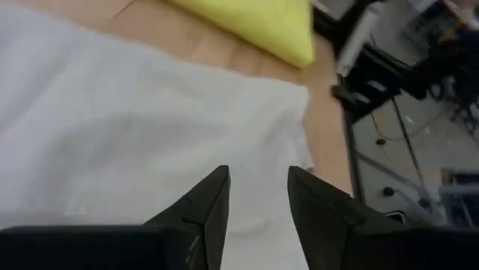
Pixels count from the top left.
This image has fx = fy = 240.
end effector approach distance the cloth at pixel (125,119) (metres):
0.101
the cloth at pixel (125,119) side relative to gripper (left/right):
left
